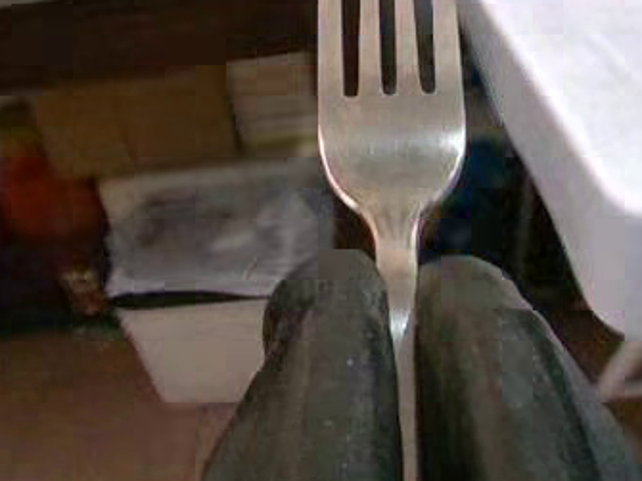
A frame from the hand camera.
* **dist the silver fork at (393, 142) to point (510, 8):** 28 cm
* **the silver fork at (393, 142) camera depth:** 12 cm
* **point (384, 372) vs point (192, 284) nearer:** point (384, 372)
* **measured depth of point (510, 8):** 36 cm
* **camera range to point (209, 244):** 107 cm
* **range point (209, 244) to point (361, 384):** 102 cm
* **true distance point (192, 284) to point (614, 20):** 76 cm
